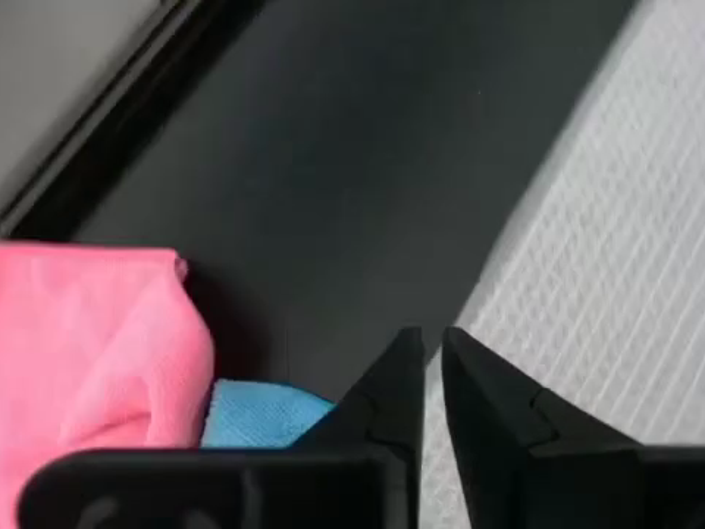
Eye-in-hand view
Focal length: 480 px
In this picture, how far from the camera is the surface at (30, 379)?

about 23.8 cm

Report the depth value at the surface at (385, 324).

about 20.9 cm

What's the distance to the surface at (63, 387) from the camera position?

about 23.1 cm

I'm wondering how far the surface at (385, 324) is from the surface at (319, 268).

about 4.2 cm

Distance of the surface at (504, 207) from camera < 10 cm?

no

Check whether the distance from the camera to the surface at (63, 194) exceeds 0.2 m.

yes

